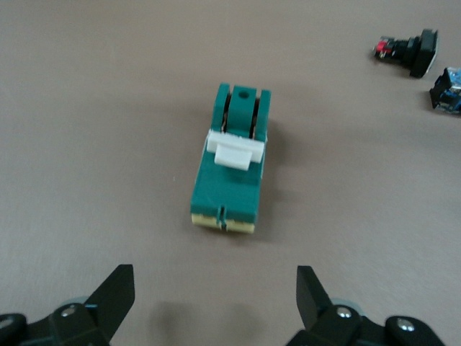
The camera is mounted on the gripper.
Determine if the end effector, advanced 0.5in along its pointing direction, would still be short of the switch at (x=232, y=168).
Yep.
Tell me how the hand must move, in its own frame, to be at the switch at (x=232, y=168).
Right: 0.4in, up: 2.6in, forward: 1.3in.
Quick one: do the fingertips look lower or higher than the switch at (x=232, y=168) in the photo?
Lower.
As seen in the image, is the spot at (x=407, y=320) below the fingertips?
Yep.
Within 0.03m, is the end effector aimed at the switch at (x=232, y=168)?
Nope.
